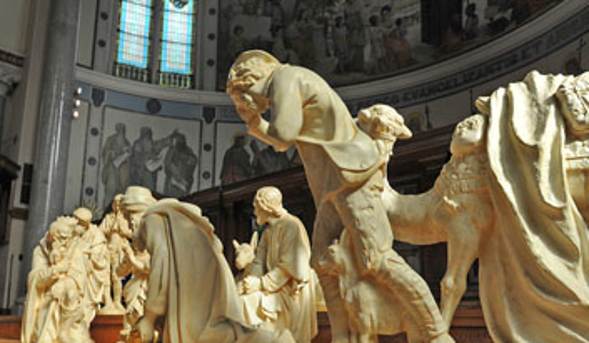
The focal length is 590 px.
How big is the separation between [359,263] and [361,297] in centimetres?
10

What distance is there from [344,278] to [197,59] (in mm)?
14186

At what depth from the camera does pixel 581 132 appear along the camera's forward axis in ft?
7.14

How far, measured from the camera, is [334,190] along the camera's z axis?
1.97 metres

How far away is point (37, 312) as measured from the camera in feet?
11.9

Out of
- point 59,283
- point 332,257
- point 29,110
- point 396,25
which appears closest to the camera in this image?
point 332,257

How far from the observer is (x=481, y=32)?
13035 millimetres

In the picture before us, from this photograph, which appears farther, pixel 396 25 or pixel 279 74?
pixel 396 25

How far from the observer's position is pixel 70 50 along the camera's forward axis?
12358 mm

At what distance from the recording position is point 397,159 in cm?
661

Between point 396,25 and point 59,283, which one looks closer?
point 59,283

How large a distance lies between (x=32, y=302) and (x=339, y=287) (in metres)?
2.54

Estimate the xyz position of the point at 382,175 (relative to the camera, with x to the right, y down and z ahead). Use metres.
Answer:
(0.30, 0.01, 2.07)

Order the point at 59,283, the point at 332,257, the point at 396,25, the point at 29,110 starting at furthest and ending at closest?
the point at 396,25, the point at 29,110, the point at 59,283, the point at 332,257

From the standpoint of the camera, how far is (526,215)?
2.14 meters

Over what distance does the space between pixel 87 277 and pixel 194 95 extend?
11.5 m

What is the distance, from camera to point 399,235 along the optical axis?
2244 mm

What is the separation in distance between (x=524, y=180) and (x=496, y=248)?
0.28 metres

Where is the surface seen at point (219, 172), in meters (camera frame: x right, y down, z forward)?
(-1.90, 0.02, 14.63)

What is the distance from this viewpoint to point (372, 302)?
1.89 m

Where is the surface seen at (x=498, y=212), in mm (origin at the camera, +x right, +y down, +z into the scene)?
(718, 146, 2177)

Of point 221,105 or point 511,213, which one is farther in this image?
point 221,105

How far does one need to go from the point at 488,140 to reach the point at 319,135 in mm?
624
